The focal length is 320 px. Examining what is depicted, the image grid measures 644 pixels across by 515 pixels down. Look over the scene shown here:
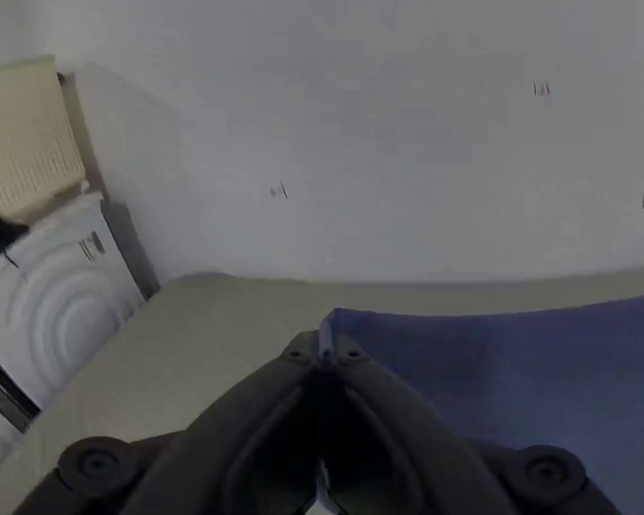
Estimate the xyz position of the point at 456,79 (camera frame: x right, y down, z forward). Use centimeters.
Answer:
(27.8, -35.2, 54.8)

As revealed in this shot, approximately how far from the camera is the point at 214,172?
83.1 cm

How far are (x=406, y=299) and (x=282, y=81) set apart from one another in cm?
59.2

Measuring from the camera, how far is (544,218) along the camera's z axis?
2.158 feet

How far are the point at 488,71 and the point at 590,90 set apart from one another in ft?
0.820

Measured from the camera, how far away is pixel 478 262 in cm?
76.9

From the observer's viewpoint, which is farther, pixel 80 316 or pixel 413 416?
pixel 80 316

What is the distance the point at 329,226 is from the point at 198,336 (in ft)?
1.436

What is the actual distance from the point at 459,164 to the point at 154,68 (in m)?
0.832

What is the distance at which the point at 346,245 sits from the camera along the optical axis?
846 millimetres

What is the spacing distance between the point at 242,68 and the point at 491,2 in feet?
1.879

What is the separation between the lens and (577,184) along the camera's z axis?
587mm

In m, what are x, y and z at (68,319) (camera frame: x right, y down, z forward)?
(-0.737, 0.216, 0.755)

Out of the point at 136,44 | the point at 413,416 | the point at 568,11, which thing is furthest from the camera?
the point at 136,44

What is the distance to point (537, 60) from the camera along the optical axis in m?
0.472

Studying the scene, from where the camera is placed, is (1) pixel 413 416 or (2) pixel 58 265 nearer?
(1) pixel 413 416

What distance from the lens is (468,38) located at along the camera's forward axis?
49.2 centimetres

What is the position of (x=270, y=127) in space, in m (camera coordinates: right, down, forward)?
(-0.125, -0.307, 0.716)

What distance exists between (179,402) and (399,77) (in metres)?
0.813

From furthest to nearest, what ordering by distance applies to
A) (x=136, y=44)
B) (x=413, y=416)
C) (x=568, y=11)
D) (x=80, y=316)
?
1. (x=80, y=316)
2. (x=136, y=44)
3. (x=568, y=11)
4. (x=413, y=416)

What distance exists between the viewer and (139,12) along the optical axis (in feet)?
1.997

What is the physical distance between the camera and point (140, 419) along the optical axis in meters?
0.554

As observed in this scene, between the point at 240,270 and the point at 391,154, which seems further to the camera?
the point at 240,270
